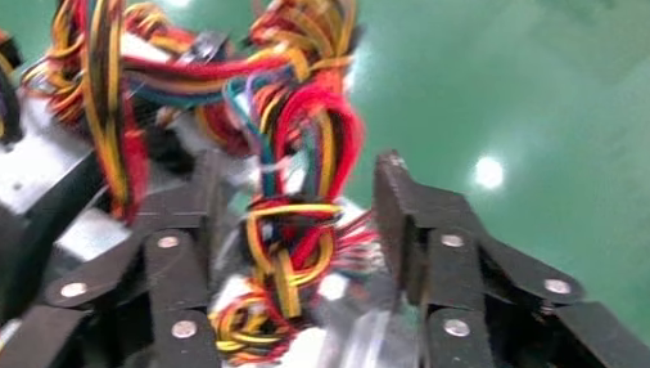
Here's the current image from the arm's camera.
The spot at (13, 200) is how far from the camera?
0.293m
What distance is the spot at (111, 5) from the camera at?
0.258m
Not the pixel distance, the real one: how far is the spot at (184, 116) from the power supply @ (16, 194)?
0.122m
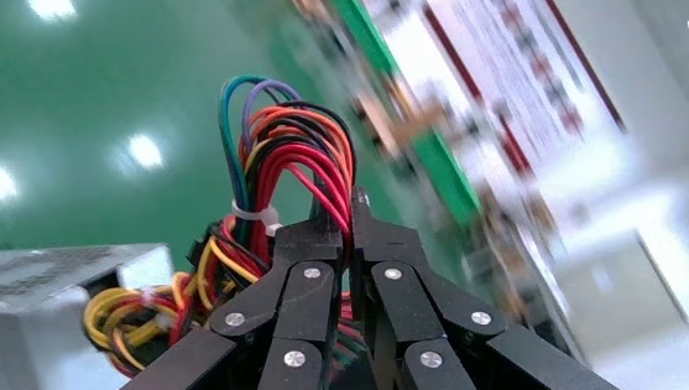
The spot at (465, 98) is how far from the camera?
4.861m
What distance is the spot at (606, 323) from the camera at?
5.051m
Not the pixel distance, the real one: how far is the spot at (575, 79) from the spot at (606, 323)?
2.214m
